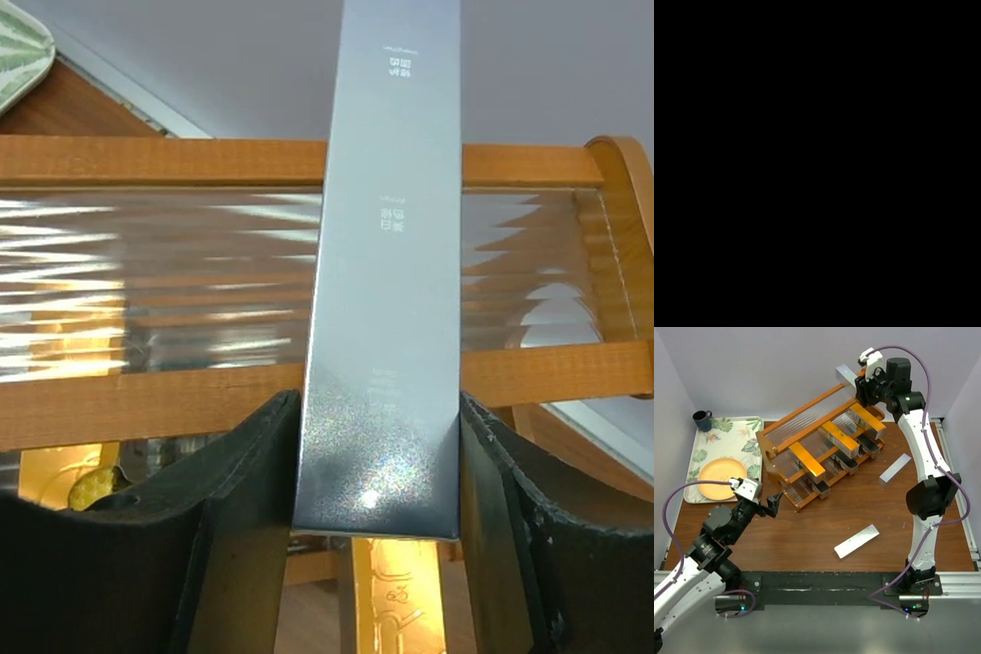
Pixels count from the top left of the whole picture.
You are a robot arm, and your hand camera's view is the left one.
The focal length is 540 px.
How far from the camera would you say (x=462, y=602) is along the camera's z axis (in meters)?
0.427

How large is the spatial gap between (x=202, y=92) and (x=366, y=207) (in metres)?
0.412

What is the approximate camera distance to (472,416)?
11.7cm

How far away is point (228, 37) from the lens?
0.417 m

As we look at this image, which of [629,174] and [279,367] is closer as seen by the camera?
[279,367]

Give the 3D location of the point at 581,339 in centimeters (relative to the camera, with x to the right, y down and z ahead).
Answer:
(9.5, 0.5, 19.3)

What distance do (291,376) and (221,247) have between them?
0.171ft

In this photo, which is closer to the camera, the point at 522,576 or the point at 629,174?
the point at 522,576

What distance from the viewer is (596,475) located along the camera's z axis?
0.471m

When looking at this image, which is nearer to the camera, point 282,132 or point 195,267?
point 195,267

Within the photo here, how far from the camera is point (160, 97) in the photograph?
545 millimetres

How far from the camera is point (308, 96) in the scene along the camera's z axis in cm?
41.0

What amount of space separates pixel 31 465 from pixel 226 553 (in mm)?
195

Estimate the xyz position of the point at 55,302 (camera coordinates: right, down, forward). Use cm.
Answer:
(-8.5, -0.8, 17.6)

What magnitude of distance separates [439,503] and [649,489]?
46.0 centimetres

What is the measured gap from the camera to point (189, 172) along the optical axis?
191 millimetres

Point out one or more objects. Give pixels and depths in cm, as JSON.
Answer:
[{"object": "top tier", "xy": [138, 291], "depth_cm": 18.0}, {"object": "silver toothpaste carton", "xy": [388, 261], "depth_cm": 14.2}]

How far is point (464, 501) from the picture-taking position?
0.387 ft
